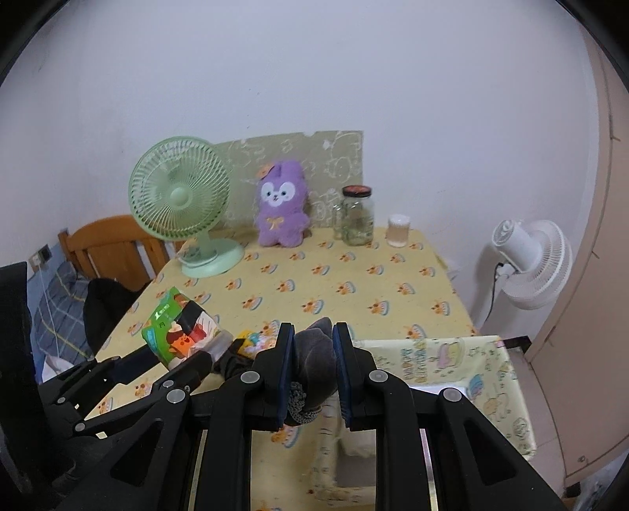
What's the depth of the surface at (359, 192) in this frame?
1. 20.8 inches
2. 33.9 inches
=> 1
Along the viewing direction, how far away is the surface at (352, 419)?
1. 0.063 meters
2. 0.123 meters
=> 1
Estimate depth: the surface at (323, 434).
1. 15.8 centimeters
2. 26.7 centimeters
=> 1
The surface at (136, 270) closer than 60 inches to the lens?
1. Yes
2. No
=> 1
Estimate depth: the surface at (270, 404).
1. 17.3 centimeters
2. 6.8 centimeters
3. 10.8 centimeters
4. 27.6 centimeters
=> 2
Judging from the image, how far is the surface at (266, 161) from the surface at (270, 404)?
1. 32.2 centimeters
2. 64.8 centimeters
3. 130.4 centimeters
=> 2
